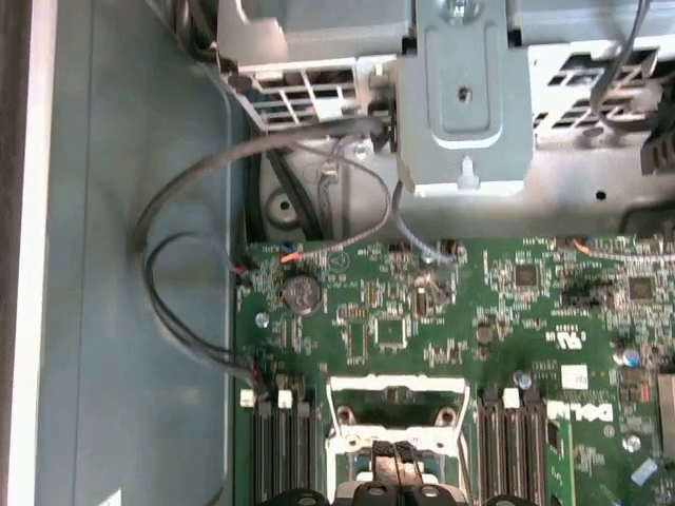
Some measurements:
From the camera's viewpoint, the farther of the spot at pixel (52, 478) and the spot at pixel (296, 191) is the spot at pixel (296, 191).
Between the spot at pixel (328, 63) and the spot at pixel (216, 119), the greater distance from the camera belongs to the spot at pixel (216, 119).
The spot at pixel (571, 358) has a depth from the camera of 220 mm.
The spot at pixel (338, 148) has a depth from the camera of 252 mm.
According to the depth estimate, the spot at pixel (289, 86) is 186 mm from the camera.
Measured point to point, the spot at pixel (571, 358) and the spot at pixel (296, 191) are 179 mm apart.
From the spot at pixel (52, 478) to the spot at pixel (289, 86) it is 163 mm.
